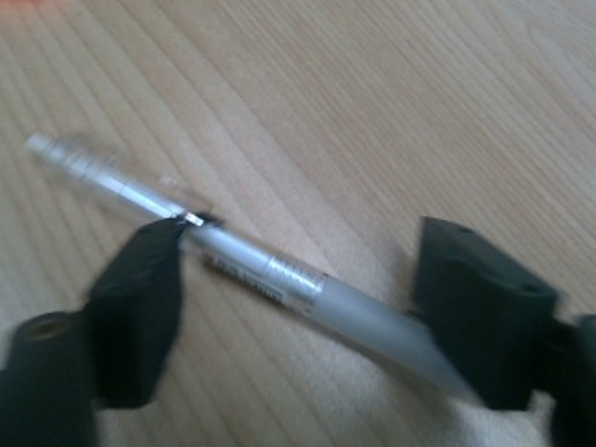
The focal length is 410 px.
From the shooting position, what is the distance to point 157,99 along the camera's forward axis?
0.414 ft

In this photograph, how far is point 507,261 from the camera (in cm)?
7.7

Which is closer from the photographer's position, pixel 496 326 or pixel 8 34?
pixel 496 326

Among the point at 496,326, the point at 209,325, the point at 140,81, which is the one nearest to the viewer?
the point at 496,326

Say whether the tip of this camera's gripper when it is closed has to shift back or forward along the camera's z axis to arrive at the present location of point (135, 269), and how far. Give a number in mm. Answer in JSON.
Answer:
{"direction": "back", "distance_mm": 45}

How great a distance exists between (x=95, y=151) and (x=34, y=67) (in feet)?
0.140

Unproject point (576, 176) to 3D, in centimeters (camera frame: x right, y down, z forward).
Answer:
(8.1, -1.4, 12.5)

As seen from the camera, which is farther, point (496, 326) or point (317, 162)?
point (317, 162)

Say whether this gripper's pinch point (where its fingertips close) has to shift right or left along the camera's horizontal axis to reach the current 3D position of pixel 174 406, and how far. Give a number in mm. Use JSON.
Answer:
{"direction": "left", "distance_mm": 28}

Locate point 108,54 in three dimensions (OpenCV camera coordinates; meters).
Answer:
(-0.064, -0.057, 0.132)

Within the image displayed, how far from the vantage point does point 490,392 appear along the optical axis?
0.073m

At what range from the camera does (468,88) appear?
0.440ft

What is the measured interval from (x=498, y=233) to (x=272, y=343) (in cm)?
6.9

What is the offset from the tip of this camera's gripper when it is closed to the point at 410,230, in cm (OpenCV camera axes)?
(3.2, -0.5, 0.3)

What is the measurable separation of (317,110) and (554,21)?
91 mm

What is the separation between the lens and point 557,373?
0.068 m

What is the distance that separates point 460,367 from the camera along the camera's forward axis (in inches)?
3.13

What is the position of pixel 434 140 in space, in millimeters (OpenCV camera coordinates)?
(41, -25, 126)

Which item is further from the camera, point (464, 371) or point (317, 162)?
point (317, 162)

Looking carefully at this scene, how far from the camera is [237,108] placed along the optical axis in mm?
127

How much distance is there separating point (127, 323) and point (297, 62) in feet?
0.342

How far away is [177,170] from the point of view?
11.7 cm

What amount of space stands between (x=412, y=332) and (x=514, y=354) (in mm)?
21

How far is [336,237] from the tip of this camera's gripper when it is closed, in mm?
11

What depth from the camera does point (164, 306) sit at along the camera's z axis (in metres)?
0.074

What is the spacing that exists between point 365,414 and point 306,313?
0.027 m

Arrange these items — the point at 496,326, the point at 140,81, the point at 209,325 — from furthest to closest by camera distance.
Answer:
the point at 140,81 > the point at 209,325 > the point at 496,326
